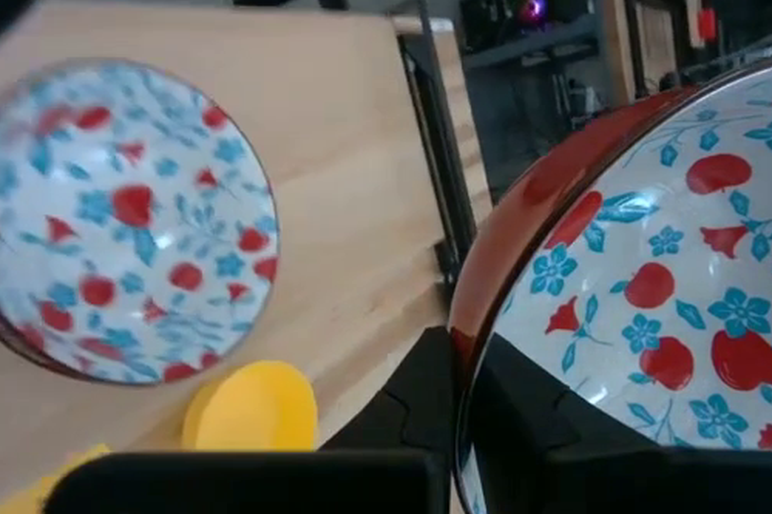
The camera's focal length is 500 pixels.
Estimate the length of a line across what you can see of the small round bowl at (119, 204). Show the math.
Real span ≈ 11.8 cm
Edge pixels: (118, 60), (118, 382)
Span in pixels = 382 - 60 = 322 px
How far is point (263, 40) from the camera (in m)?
0.300
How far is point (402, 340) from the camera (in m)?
0.631
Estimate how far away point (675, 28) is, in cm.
198.8
